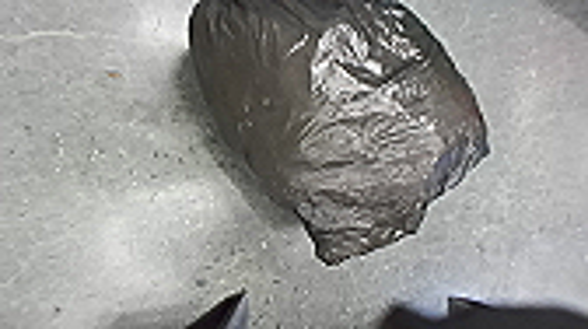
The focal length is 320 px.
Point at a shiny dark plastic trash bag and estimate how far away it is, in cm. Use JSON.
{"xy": [337, 92], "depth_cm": 29.7}
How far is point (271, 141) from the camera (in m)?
0.317
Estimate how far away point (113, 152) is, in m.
0.404
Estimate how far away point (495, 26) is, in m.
0.736
